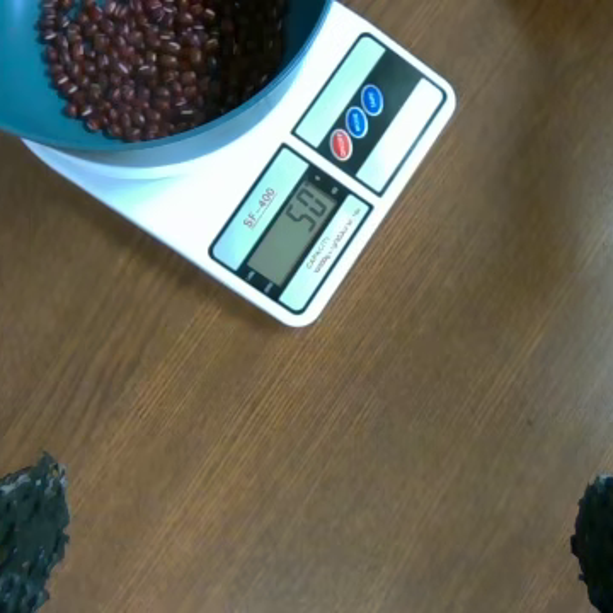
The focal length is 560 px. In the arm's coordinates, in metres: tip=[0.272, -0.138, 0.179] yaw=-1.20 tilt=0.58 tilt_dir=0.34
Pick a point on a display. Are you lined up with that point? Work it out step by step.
Display: pixel (302, 225)
Spot straight below the gripper: (321, 418)
Error right in the image ≈ -0.011 m
Error up in the image ≈ 0.096 m
Image right, in the arm's axes = (cos(yaw), sin(yaw)) = (cos(-1.20), sin(-1.20)) = (0.362, -0.932)
Image up, in the arm's axes = (-sin(yaw), cos(yaw)) = (0.932, 0.362)
Move = error right × image right + error up × image up = -0.011 × (0.362, -0.932) + 0.096 × (0.932, 0.362) = (0.085, 0.045) m
Goal = tip + move = (0.272, -0.138) + (0.085, 0.045) = (0.357, -0.093) m
Distance to move = √(0.085² + 0.045²) = 0.096 m
Lined up (within 0.02 m)? 0.096 ≥ 0.02, so no
